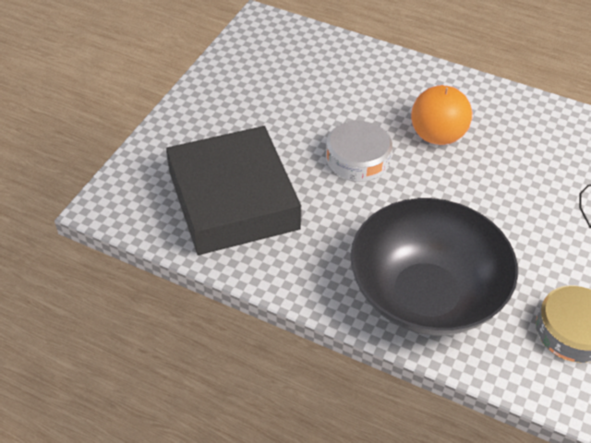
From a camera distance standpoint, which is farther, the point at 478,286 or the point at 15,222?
the point at 15,222

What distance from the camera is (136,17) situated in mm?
2501

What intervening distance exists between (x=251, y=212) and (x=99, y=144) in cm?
124.2

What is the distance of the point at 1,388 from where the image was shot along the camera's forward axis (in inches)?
67.82

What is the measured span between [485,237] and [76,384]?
102.4cm

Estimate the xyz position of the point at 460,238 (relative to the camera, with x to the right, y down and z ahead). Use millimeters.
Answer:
(195, 20, 1027)

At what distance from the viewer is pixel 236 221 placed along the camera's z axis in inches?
39.81

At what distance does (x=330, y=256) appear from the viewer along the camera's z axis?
40.89 inches

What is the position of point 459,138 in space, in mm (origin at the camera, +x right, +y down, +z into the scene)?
(215, -109, 1139)

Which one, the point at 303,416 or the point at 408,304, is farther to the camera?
the point at 303,416

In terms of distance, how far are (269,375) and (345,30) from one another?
751mm

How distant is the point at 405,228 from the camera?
3.386ft

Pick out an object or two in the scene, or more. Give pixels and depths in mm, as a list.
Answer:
- bowl [434,266]: 1026 mm
- box [233,189]: 1043 mm

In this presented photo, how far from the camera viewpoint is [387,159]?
110.7 cm

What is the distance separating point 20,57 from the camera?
237.9 cm

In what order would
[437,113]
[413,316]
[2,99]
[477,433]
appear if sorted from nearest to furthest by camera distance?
[413,316], [437,113], [477,433], [2,99]

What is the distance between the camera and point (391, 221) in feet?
3.356

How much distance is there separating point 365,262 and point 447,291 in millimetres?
101
